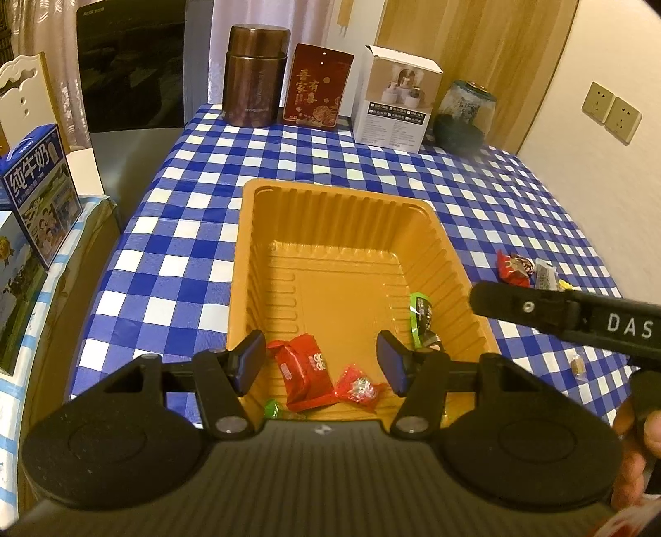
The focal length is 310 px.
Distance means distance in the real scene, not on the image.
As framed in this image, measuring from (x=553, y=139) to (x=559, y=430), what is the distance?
0.88 meters

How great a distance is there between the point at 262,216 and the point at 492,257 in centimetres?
32.6

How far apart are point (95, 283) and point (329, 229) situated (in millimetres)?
774

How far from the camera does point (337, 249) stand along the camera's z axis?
358mm

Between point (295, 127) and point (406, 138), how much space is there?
8.65 inches

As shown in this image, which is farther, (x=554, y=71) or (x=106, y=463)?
(x=554, y=71)

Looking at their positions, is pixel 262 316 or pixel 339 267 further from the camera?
pixel 339 267

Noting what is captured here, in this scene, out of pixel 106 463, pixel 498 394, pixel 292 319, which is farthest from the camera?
pixel 292 319

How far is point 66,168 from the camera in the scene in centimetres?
55.7

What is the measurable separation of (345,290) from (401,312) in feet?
0.21

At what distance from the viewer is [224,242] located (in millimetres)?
330

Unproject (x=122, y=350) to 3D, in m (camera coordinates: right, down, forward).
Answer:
(-0.175, 0.078, 0.221)

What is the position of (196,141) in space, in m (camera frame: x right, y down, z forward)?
(-0.215, -0.204, 0.467)

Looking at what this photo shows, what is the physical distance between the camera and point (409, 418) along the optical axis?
0.06m

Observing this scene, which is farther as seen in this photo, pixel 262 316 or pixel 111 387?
pixel 262 316

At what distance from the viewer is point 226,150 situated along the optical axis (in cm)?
46.3

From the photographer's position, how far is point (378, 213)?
344 mm

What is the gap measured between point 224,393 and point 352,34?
910 mm

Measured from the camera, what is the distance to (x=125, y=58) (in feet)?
1.67

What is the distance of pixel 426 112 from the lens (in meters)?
0.51

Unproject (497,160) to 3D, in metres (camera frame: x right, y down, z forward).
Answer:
(0.456, -0.263, 0.677)

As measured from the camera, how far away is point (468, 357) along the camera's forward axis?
24.0 cm

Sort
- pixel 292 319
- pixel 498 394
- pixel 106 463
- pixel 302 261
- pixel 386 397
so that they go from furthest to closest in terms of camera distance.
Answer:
pixel 302 261
pixel 292 319
pixel 386 397
pixel 498 394
pixel 106 463
